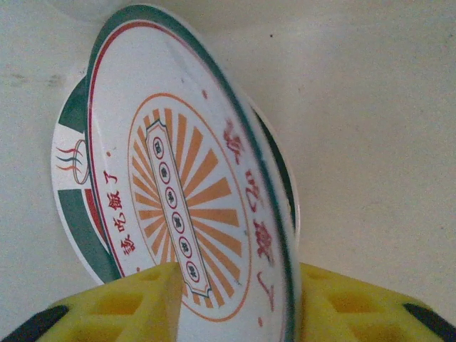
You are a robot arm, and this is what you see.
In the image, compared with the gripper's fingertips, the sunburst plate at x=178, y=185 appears higher.
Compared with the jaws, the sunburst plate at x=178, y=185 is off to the left.
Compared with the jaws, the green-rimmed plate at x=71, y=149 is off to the left.
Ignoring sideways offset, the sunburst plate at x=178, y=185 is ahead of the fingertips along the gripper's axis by 6 cm.
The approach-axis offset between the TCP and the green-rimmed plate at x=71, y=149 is 12 cm.
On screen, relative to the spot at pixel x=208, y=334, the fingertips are higher.
